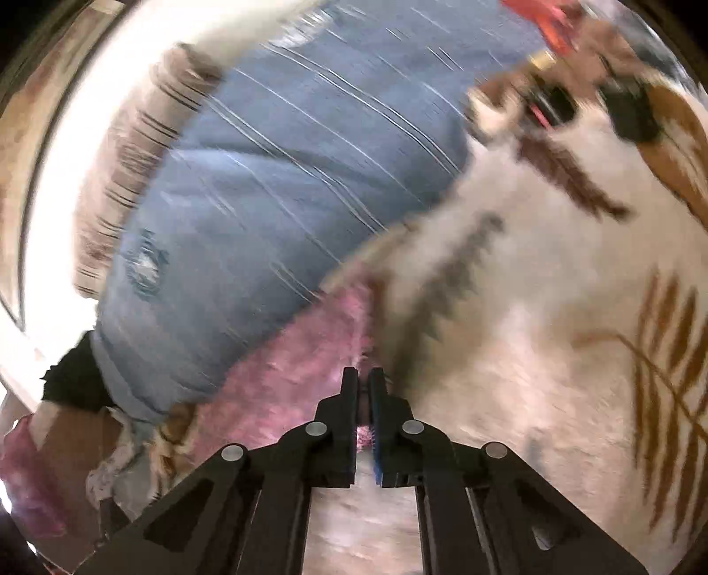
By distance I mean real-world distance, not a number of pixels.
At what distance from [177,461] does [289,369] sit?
44.0cm

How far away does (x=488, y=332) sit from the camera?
0.166 m

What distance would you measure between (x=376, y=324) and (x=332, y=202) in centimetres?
21.1

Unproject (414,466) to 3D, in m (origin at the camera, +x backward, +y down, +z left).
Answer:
(-0.065, 0.047, -0.016)

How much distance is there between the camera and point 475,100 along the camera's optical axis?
11.68 inches

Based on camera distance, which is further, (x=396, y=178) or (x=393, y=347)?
(x=396, y=178)

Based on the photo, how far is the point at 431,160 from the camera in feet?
1.176

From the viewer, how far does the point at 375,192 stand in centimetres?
37.2

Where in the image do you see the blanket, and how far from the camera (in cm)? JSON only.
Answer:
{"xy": [531, 354], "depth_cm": 13.3}

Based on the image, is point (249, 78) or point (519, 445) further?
point (249, 78)

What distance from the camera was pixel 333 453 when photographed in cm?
7.2

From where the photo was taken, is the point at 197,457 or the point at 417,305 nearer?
the point at 417,305

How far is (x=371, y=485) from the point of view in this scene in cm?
15.7

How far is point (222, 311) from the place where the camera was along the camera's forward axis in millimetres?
442

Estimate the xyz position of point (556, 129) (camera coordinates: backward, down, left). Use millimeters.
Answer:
(-226, -222, -257)

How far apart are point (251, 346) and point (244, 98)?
1.478 ft

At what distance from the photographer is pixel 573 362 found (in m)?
0.110

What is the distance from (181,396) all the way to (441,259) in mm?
601
